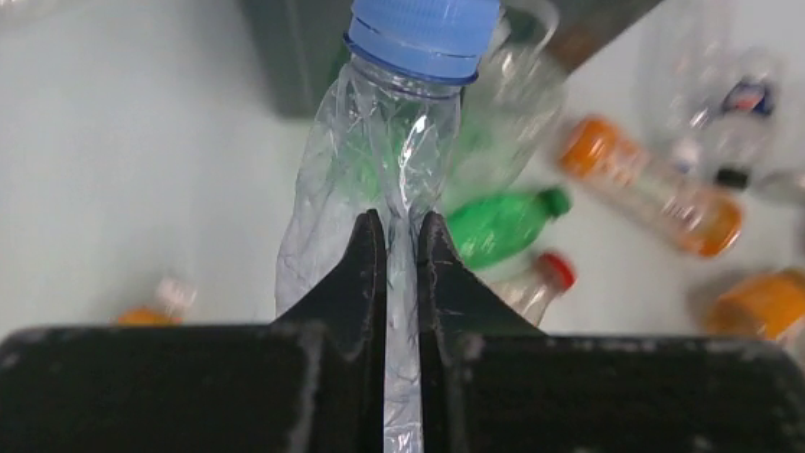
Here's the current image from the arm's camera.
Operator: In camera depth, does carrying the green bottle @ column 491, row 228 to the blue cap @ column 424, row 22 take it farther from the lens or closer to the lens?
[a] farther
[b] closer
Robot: b
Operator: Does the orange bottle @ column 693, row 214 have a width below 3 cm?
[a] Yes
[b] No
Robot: b
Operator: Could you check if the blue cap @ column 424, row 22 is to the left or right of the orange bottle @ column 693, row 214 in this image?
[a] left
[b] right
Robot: a
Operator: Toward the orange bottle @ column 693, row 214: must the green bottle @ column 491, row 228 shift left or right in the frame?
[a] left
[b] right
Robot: b
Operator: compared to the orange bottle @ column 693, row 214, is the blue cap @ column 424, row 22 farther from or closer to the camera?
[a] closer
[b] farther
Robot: a
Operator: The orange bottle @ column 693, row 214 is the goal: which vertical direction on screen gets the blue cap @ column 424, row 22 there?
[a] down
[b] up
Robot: a
